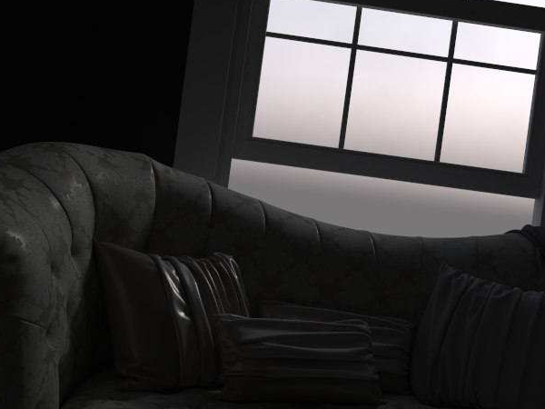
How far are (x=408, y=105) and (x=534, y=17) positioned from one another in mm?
655

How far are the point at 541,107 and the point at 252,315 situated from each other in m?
1.67

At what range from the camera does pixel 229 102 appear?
342 centimetres

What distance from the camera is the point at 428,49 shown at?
353cm

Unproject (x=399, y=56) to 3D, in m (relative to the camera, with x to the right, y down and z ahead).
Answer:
(0.55, -0.65, 3.52)

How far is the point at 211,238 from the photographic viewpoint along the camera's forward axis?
280 cm

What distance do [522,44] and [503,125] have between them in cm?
37

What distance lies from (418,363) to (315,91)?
133 centimetres

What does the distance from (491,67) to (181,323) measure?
195cm

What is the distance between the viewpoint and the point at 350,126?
3.52m

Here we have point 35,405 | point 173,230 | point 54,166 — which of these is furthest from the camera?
point 173,230

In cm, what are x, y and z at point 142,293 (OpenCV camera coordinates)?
(-39, 26, 239)

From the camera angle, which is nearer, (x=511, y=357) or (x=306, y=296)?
(x=511, y=357)

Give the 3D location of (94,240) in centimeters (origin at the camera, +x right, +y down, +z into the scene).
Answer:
(-55, 11, 248)

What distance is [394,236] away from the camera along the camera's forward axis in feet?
10.0

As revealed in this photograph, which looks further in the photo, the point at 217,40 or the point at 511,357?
the point at 217,40

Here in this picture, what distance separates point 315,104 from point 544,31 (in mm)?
1036

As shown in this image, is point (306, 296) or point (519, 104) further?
point (519, 104)

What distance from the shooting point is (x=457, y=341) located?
8.61 ft

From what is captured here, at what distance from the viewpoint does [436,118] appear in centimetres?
354

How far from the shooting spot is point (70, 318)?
226 cm

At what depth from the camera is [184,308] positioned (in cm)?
242

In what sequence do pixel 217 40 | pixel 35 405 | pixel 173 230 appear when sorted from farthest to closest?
pixel 217 40, pixel 173 230, pixel 35 405
